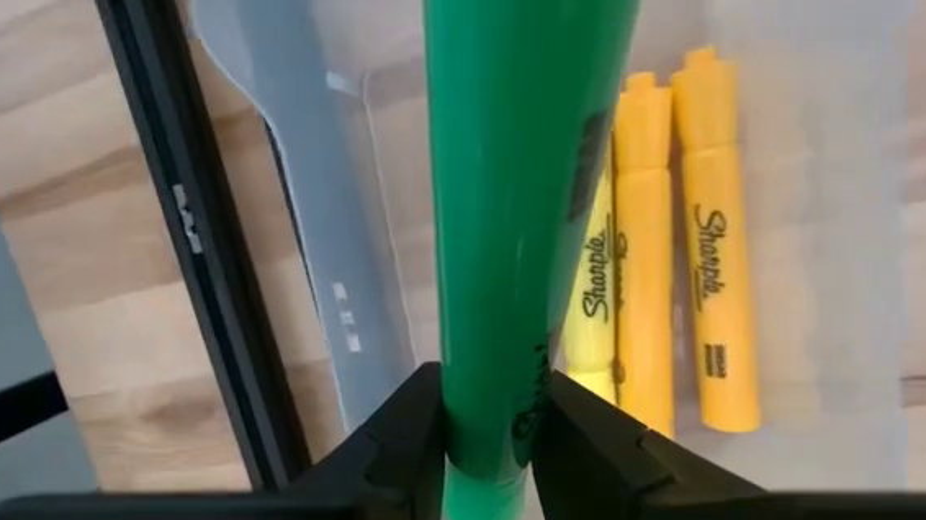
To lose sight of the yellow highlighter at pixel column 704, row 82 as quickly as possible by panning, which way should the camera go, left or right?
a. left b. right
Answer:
a
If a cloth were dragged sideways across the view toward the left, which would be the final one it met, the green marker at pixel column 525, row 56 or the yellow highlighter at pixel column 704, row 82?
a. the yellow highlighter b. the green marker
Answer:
b
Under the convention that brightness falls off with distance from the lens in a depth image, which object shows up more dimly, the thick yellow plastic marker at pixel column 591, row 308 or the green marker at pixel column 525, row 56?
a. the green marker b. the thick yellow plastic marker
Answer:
b
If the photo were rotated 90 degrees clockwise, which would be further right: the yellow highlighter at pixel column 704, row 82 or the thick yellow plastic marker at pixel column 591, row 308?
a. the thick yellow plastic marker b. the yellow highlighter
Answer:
b
